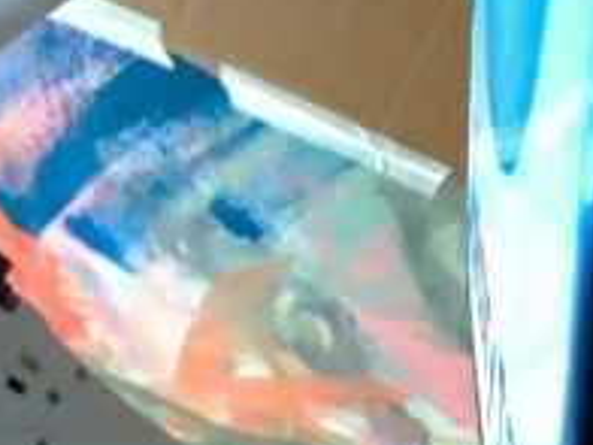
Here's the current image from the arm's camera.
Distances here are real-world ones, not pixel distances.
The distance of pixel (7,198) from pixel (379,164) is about 39.3 cm.
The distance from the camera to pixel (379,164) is 97.1 cm.
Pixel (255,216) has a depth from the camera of 103.6 cm.
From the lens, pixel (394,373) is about 109.6 cm away.
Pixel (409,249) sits 101.5 cm from the camera.
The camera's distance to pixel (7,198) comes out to 109.1 cm.
